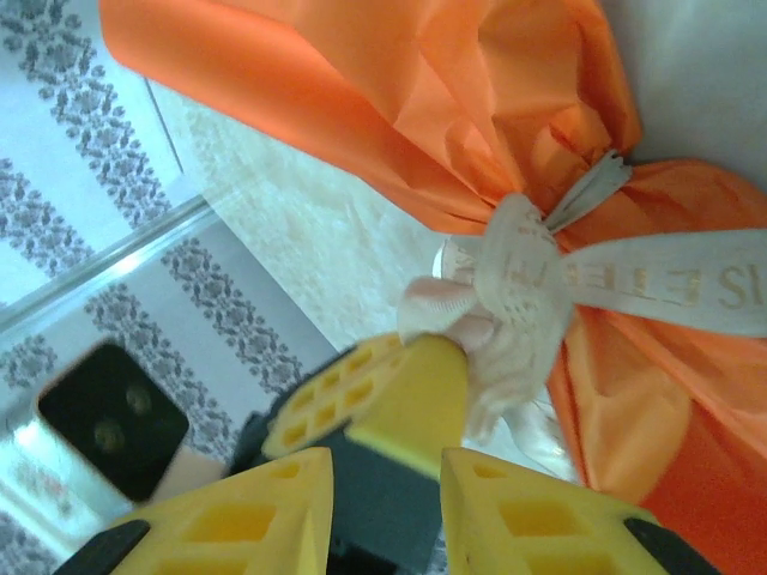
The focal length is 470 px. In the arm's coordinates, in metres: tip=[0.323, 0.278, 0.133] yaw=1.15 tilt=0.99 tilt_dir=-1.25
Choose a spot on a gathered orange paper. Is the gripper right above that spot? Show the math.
Gathered orange paper: pixel (457, 104)
Going straight down, the gripper lands at: (622, 245)
Error right in the image ≈ -0.056 m
Error up in the image ≈ 0.012 m
Image right, in the arm's axes = (cos(yaw), sin(yaw)) = (cos(1.15), sin(1.15)) = (0.408, 0.913)
Image up, in the arm's axes = (-sin(yaw), cos(yaw)) = (-0.913, 0.408)
Move = error right × image right + error up × image up = -0.056 × (0.408, 0.913) + 0.012 × (-0.913, 0.408) = (-0.034, -0.046) m
Target = tip + move = (0.323, 0.278) + (-0.034, -0.046) = (0.289, 0.232) m
Distance to move = √((-0.034)² + (-0.046)²) = 0.057 m
Lined up (within 0.02 m)? 0.057 ≥ 0.02, so no
